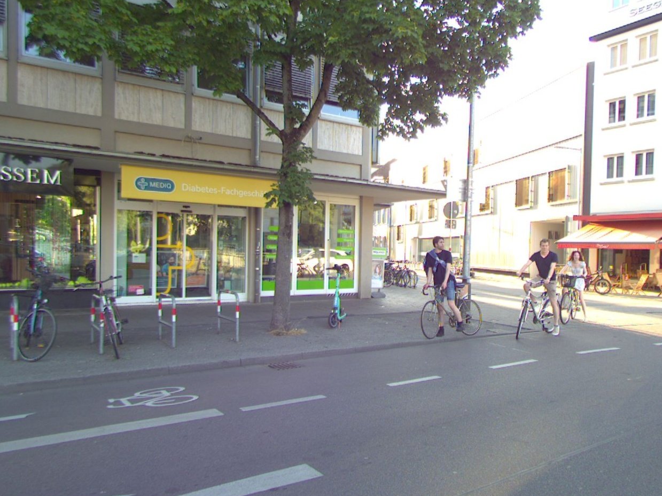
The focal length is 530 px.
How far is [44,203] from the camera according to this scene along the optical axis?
12.5 meters

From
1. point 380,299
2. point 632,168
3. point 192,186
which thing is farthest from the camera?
point 632,168

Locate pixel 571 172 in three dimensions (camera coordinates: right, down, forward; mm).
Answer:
(13772, -4174, 29705)

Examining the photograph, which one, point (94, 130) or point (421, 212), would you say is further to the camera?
point (421, 212)

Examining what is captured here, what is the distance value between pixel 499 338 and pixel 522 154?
28.2 metres

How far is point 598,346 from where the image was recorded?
8.59 metres

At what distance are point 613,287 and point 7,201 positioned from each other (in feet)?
72.4

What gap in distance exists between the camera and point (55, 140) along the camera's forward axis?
1015 centimetres

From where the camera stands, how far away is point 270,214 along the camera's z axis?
22233mm

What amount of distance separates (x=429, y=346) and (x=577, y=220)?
2378cm

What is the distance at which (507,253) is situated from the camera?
36.8 meters

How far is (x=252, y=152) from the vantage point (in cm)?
1424

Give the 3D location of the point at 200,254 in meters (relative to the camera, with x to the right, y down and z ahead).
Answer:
(-3.38, 0.18, 13.96)

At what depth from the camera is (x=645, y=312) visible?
540 inches

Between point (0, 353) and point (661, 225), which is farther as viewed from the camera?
point (661, 225)

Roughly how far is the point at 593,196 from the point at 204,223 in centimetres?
2120

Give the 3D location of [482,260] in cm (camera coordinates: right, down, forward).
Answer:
(1186, 97, 4072)

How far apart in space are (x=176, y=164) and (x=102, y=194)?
7.13 feet

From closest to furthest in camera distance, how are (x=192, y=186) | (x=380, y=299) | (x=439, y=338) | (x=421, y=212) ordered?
(x=439, y=338) → (x=192, y=186) → (x=380, y=299) → (x=421, y=212)

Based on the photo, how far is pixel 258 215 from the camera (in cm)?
1402

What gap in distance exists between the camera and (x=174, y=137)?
43.2 ft

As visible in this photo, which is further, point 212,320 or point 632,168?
point 632,168

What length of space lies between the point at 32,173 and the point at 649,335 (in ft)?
39.2
